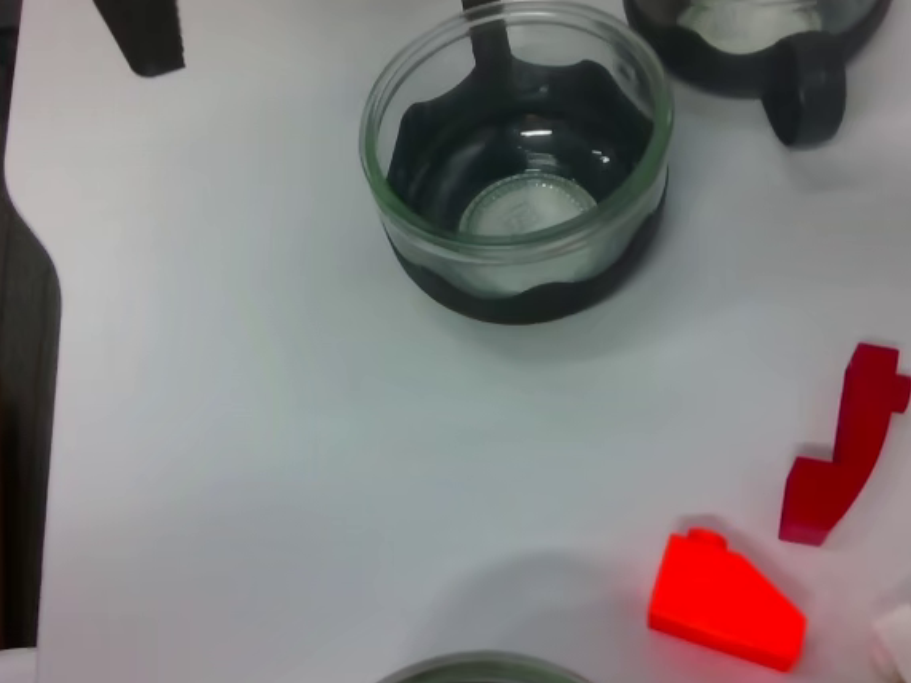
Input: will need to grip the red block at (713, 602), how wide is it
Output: 2.1 cm.
